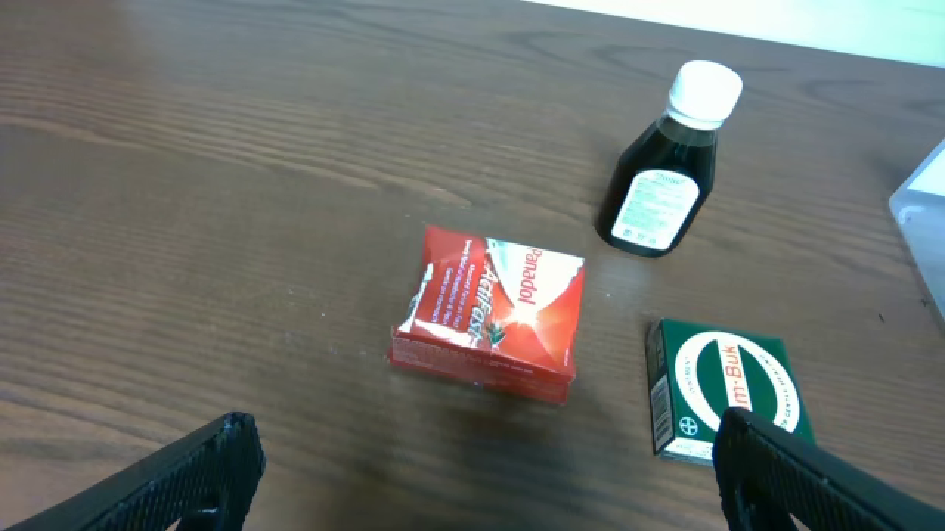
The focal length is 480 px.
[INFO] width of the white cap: 29 mm
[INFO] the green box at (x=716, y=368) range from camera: 221 mm
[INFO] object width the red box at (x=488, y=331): 75 mm
